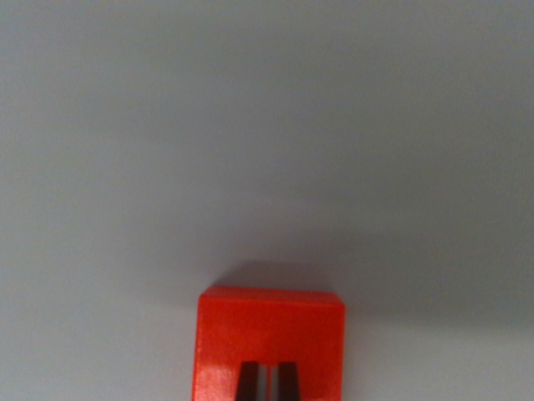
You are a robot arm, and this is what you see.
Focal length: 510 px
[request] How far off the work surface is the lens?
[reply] About 17.3cm
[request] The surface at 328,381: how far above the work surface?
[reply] About 2.3cm
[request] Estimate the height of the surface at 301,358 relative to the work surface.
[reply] About 2.3cm
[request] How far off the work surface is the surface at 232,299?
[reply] About 2.2cm
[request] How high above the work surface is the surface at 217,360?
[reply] About 2.3cm
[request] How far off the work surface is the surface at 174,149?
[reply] About 0.0cm
